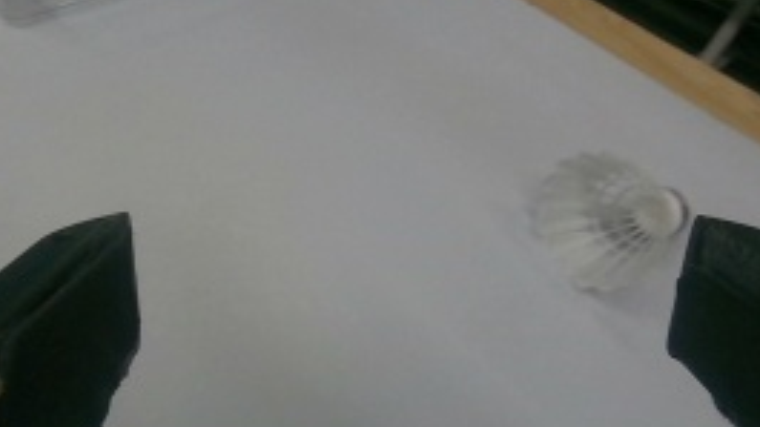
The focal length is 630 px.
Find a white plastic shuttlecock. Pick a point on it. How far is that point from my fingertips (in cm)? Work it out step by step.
Where the fingertips would meet: pixel (389, 247), depth ≈ 11.2 cm
White plastic shuttlecock: pixel (609, 216), depth ≈ 31.9 cm
Forward = object depth − fingertip depth = 31.9 − 11.2 = 20.7 cm
Right of the fingertips ≈ 12.9 cm
Down from the fingertips ≈ -0.4 cm
Distance = √(forward² + right² + down²) = √(20.7² + 12.9² + (-0.4)²) = 24.4 cm
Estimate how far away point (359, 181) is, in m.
0.312
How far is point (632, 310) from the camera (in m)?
0.286
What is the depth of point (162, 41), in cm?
36.0
